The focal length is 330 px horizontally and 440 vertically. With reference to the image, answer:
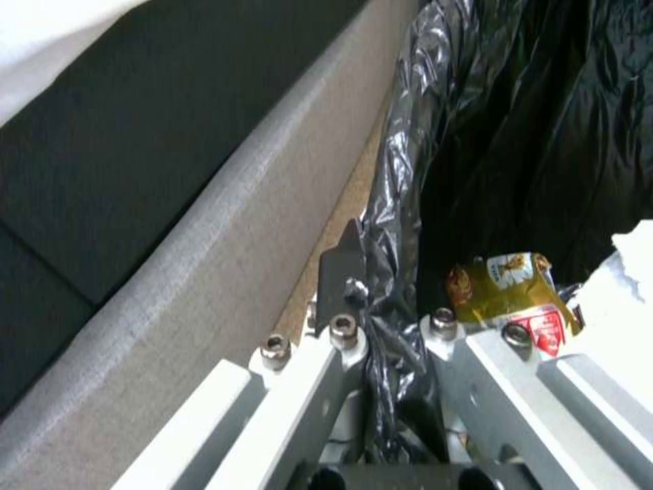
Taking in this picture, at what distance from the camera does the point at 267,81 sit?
0.357 metres

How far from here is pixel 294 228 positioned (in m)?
0.419

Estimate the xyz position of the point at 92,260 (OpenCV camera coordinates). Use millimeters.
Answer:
(-188, 8, 264)

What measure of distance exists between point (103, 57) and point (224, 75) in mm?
103

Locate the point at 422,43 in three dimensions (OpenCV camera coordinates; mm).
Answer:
(35, -56, 119)

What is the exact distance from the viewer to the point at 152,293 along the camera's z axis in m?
0.283

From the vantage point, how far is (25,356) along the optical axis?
247 millimetres

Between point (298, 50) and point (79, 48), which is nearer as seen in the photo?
point (79, 48)

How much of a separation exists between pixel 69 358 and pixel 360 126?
1.401ft

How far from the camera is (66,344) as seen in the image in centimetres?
26.5

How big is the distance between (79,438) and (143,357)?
0.217 ft

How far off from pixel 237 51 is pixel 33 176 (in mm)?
181

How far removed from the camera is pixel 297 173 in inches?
15.84

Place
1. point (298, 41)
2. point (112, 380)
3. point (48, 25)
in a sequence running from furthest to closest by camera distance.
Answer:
point (298, 41), point (112, 380), point (48, 25)

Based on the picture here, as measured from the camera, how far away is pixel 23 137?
21.1cm

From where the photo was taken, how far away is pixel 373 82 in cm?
53.8

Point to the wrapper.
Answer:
(503,285)

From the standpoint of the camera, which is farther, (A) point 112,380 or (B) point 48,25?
(A) point 112,380

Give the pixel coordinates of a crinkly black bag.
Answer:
(530, 135)
